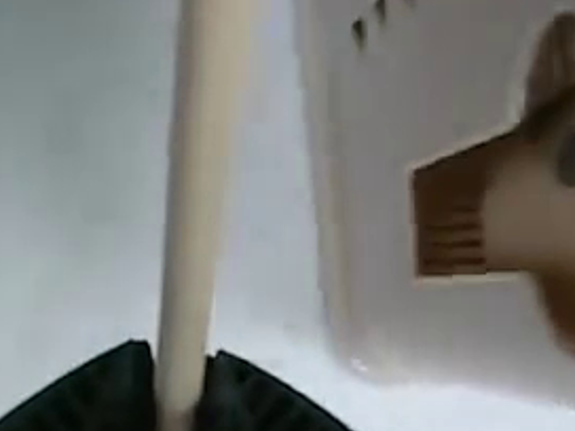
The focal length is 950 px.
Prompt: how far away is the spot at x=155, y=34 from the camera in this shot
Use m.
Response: about 0.253 metres

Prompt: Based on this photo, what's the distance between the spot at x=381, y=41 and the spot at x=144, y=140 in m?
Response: about 0.071 metres

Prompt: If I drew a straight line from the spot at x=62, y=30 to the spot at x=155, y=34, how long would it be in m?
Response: about 0.024 metres

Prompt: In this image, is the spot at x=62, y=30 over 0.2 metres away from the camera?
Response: yes

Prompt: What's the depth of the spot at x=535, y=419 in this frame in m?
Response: about 0.264 metres

